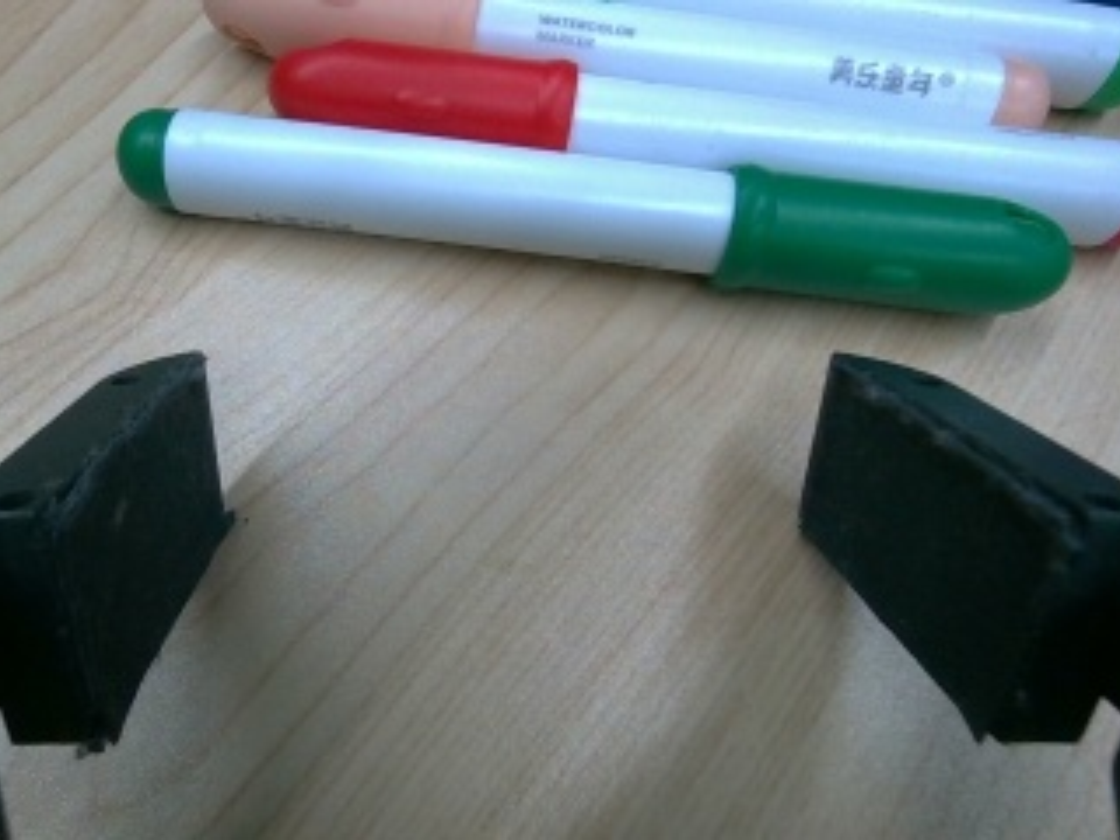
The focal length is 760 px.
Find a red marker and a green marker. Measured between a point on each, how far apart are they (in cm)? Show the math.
Red marker: at (1111, 183), depth ≈ 10.7 cm
Green marker: at (796, 236), depth ≈ 10.2 cm
Difference in the image plane ≈ 4.7 cm
Depth difference = 10.7 - 10.2 = 0.5 cm
Distance = √(difference in the image plane² + depth difference²) = √(4.7² + 0.5²) = 4.7 cm
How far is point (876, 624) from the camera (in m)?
0.095
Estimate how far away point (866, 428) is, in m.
0.077
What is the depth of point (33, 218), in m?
0.121
